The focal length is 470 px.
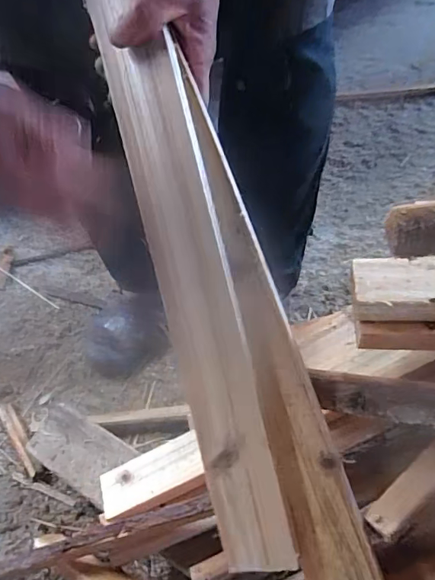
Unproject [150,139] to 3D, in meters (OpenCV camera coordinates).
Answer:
(-0.050, -0.105, 0.351)

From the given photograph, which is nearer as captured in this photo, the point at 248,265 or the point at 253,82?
the point at 248,265

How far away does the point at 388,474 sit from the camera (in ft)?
1.211

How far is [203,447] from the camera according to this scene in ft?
1.076

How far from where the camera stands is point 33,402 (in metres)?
0.613

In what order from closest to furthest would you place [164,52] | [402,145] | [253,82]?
1. [164,52]
2. [253,82]
3. [402,145]

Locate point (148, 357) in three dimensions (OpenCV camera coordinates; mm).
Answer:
(-102, 101, 665)

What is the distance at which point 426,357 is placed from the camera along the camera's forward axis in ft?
1.385

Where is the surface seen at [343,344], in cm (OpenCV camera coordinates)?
(12.1, 5.6, 46.4)

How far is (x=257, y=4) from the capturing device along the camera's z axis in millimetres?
398

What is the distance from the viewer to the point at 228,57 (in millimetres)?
413

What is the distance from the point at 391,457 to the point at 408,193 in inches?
25.41

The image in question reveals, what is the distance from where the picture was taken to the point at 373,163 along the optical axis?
1004 mm

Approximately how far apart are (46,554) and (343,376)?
0.310 m

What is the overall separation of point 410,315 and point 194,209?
6.39 inches

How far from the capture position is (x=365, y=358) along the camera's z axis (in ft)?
1.438

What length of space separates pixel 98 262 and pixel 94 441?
0.412m

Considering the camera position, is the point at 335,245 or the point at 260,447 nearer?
the point at 260,447

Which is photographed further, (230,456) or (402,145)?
(402,145)

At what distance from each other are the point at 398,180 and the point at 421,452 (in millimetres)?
710

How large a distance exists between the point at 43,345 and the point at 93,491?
30.1 cm

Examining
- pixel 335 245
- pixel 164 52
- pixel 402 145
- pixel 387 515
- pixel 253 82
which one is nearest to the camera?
pixel 387 515

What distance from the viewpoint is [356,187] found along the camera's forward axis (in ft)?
3.138
